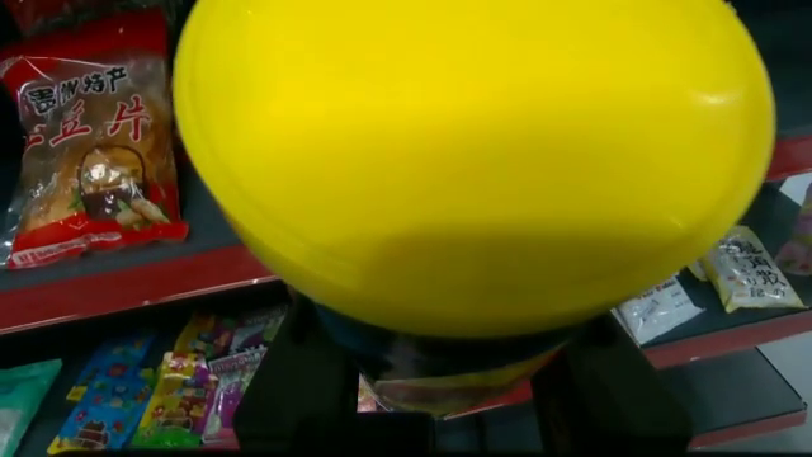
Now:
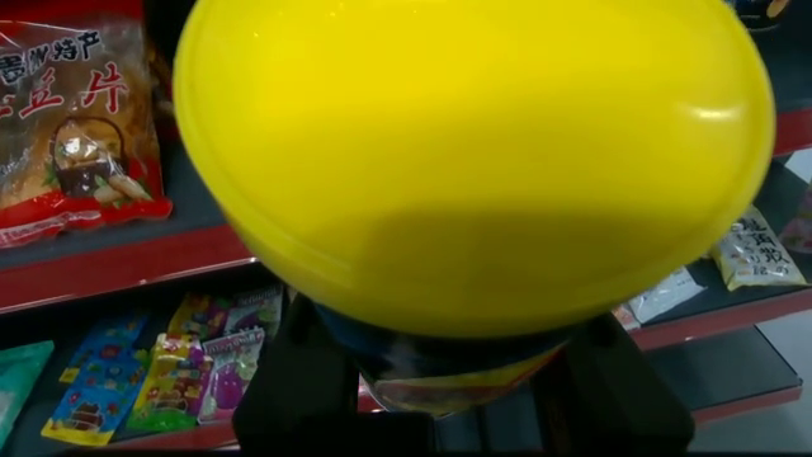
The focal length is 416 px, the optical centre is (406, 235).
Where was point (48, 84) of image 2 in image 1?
[78, 115]
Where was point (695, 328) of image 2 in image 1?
[698, 348]
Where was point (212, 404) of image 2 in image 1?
[216, 423]
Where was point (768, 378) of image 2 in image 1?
[773, 403]
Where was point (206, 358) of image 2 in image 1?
[211, 377]
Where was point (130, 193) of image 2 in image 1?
[149, 216]
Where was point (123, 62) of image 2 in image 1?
[147, 94]
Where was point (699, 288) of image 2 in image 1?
[698, 310]
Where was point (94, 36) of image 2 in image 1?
[121, 71]
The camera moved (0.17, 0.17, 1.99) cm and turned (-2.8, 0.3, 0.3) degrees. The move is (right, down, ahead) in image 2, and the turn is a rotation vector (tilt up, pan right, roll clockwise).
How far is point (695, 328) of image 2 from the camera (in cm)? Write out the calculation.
Same point in image 1: (698, 348)
Lens distortion: small
With the camera's turn undone = (698, 348) rotated by (2.8, -0.3, -0.3) degrees = (692, 325)
Parallax in x = 692 − 695 = -3 px, too small to triangulate
Depth by eye ≈ 72.3 cm
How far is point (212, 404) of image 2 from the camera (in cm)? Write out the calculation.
Same point in image 1: (216, 423)
Lens distortion: small
With the camera's turn undone = (216, 423) rotated by (2.8, -0.3, -0.3) degrees = (218, 400)
Parallax in x = 218 − 212 = 6 px, too small to triangulate
Depth by eye ≈ 67.0 cm
